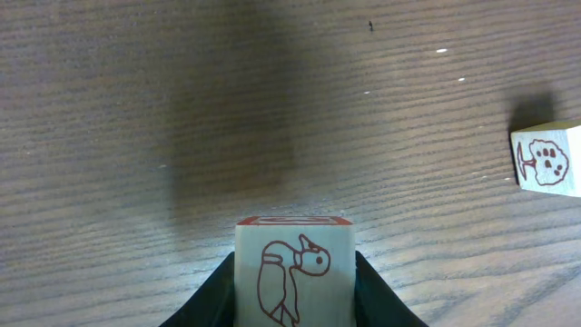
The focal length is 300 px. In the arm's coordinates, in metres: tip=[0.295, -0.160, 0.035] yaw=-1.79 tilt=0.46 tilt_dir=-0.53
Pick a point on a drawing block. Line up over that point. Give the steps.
Drawing block: at (295, 250)
Spot straight below the gripper: (289, 268)
Gap right in the image ≈ -0.002 m
Gap up in the image ≈ 0.012 m
Image right, in the arm's axes = (cos(yaw), sin(yaw)) = (cos(-1.79), sin(-1.79)) = (-0.217, -0.976)
Image up, in the arm's axes = (-sin(yaw), cos(yaw)) = (0.976, -0.217)
Move = gap right × image right + gap up × image up = -0.002 × (-0.217, -0.976) + 0.012 × (0.976, -0.217) = (0.012, -0.001) m
Target = tip + move = (0.295, -0.160) + (0.012, -0.001) = (0.307, -0.161) m
Distance to move = √(0.012² + (-0.001)²) = 0.012 m
Lined up already (within 0.02 m)? 0.012 < 0.02, so yes
